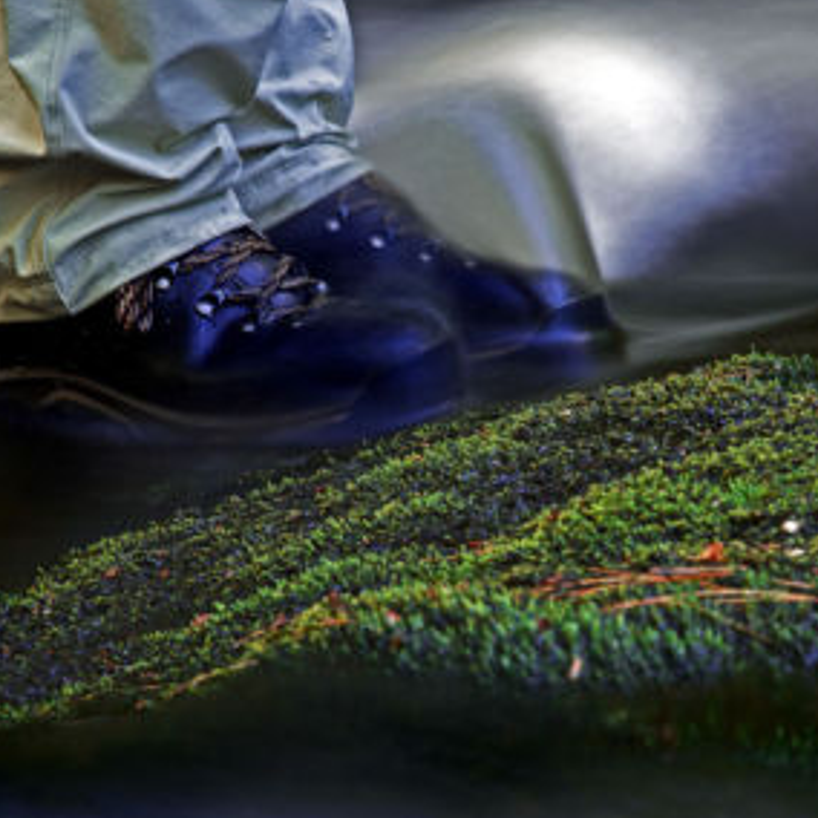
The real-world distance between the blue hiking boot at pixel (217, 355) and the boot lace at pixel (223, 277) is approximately 0.05 meters.
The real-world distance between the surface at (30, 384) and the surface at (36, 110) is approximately 0.16 meters.
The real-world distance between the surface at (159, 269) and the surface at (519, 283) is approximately 0.23 meters.
